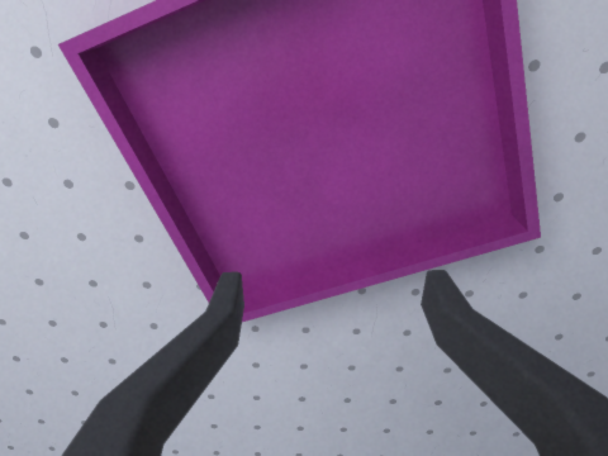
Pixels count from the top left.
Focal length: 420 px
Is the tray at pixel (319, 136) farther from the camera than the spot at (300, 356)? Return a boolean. False
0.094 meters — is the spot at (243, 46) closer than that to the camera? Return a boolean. False
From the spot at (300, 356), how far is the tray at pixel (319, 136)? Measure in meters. 0.146 meters
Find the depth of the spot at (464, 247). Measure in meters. 0.213 meters
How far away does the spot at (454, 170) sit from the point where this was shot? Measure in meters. 0.210 meters
